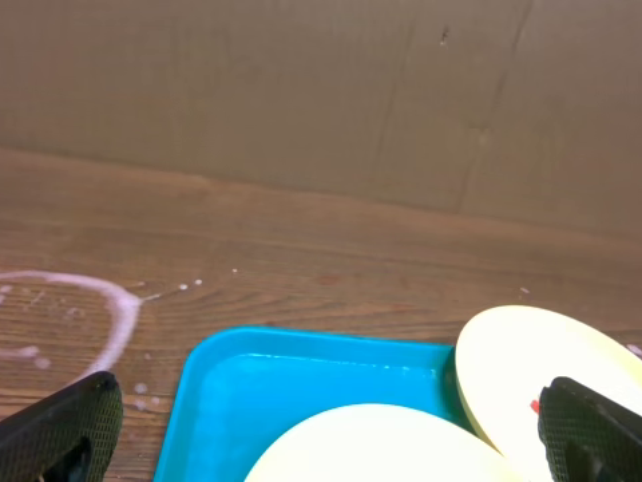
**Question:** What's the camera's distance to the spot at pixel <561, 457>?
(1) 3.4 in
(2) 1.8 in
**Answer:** 1

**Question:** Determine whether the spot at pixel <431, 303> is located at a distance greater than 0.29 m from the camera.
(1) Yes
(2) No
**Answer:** 1

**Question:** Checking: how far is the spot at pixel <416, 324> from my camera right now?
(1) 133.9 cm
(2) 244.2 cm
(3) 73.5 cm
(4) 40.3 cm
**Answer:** 4

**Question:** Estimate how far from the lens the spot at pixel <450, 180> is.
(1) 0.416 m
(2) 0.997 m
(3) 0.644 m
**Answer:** 3

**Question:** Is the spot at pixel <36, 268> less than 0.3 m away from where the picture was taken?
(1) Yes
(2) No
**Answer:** 2

